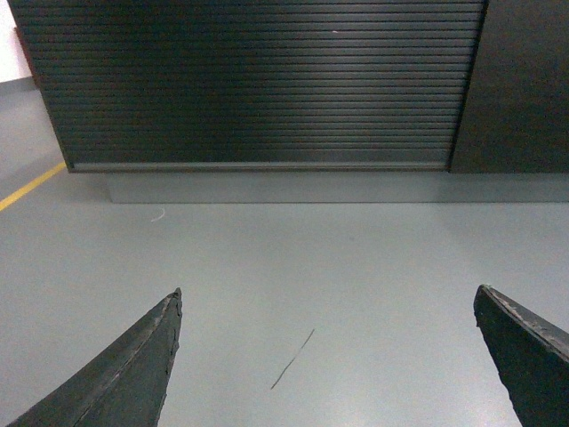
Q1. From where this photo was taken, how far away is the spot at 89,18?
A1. 1036 mm

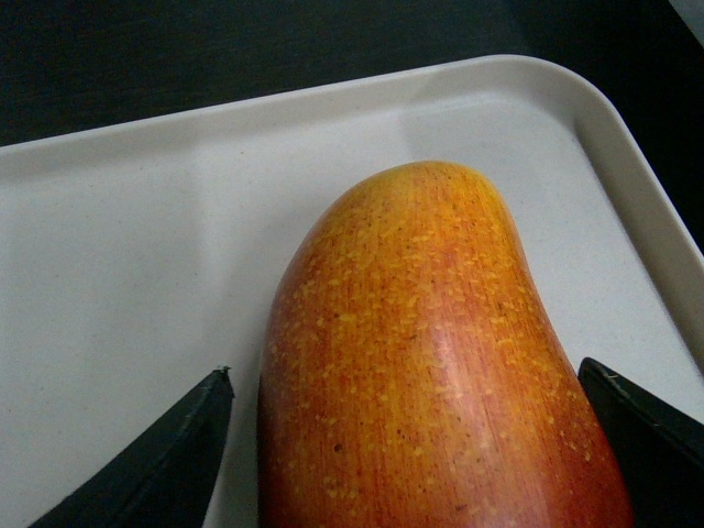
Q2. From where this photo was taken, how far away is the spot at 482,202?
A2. 88 mm

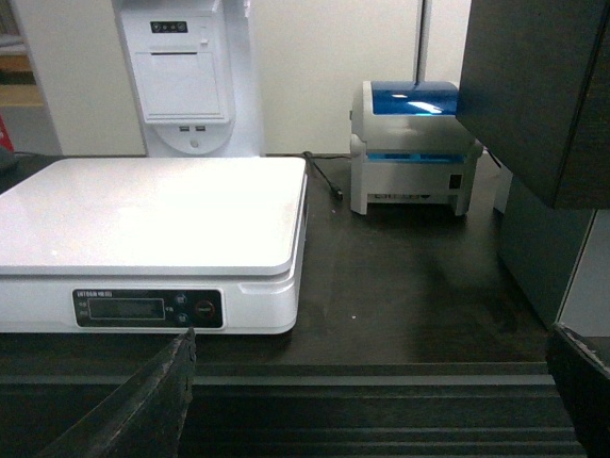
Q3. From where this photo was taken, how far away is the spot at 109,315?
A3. 383 mm

